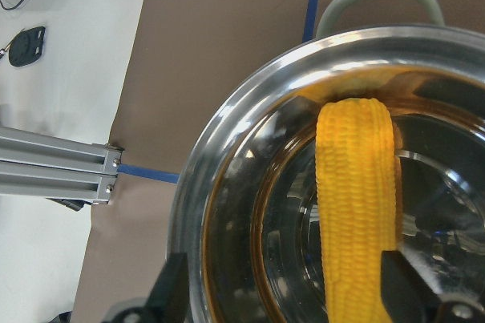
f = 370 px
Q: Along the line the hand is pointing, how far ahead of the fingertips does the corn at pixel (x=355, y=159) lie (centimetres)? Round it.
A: About 6cm.
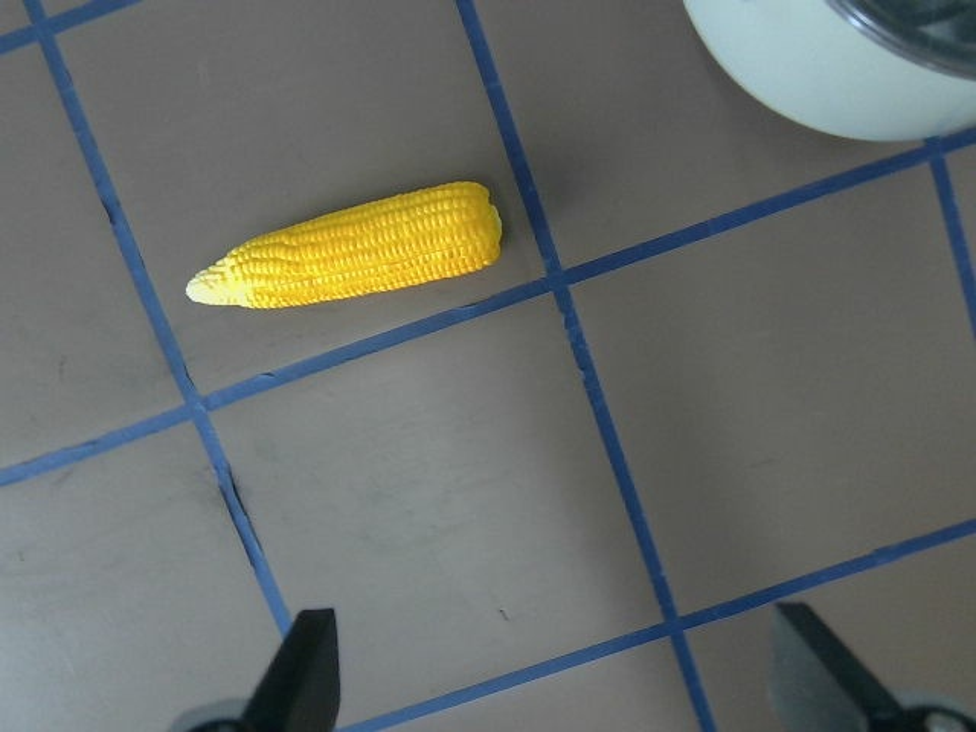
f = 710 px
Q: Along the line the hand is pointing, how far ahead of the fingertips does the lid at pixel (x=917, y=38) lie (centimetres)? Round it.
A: About 15cm.
